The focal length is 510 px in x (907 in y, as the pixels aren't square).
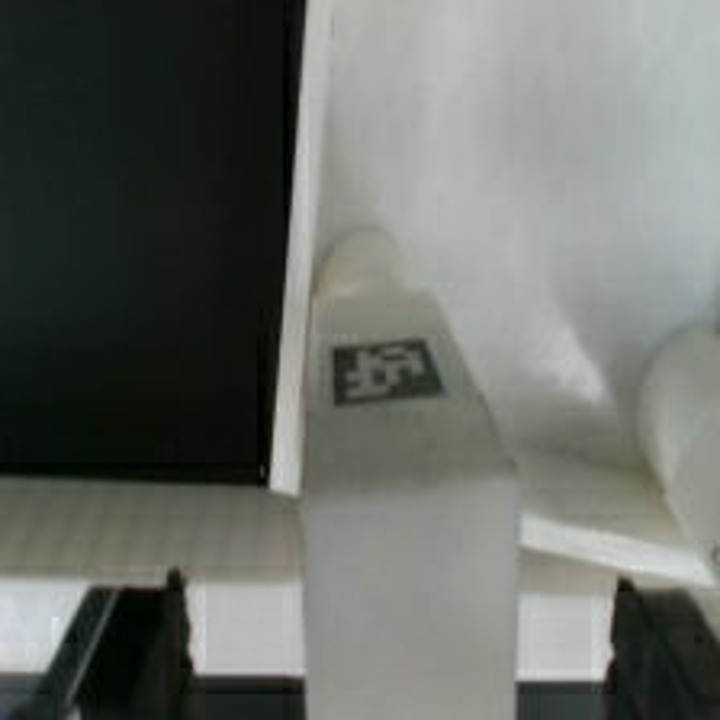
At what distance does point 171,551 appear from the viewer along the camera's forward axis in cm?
16.4

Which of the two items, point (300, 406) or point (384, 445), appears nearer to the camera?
point (384, 445)

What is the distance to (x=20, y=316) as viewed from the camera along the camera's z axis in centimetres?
16.3

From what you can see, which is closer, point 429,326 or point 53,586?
point 429,326

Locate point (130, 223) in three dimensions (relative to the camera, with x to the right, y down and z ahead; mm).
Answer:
(-73, -23, 158)

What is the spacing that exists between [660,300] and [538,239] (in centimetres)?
4.6

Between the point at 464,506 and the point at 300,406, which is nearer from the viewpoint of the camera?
the point at 464,506

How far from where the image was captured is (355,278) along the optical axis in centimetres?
14.0

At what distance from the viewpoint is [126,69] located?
0.15 metres

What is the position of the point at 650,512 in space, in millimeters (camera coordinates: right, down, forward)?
(99, 31, 176)

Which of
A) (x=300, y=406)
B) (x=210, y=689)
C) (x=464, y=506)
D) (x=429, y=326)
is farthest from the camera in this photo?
(x=210, y=689)

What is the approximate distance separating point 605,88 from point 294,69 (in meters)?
0.10

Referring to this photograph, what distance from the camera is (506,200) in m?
0.16

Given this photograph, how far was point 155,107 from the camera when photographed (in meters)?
0.15

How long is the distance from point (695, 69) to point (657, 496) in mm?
82

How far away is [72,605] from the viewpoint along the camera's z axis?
15.5 cm

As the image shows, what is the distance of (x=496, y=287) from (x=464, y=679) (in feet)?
0.35

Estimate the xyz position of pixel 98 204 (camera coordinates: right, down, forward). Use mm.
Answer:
(-82, -26, 156)

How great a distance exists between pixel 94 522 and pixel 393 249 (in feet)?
0.36

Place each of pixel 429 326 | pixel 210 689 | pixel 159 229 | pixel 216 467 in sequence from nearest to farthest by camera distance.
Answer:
pixel 429 326 → pixel 159 229 → pixel 216 467 → pixel 210 689

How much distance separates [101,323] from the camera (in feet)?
0.54

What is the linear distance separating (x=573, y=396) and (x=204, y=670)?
0.14 m

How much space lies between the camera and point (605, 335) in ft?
0.58
